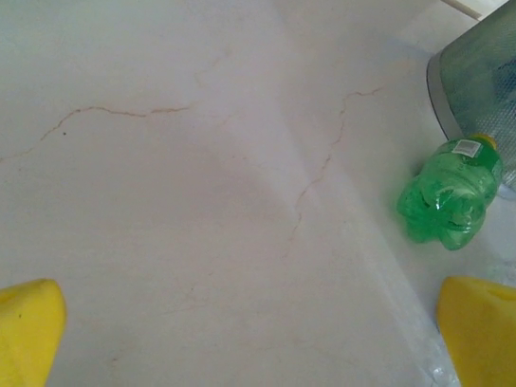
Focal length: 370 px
The width of the green bottle located at (447, 193) is 6.0cm.
From where the picture was taken, the green bottle located at (447, 193) is about 28.1cm away.
The green bottle located at (447, 193) lies at a distance from the bin located at (499, 93) of about 17.1cm.
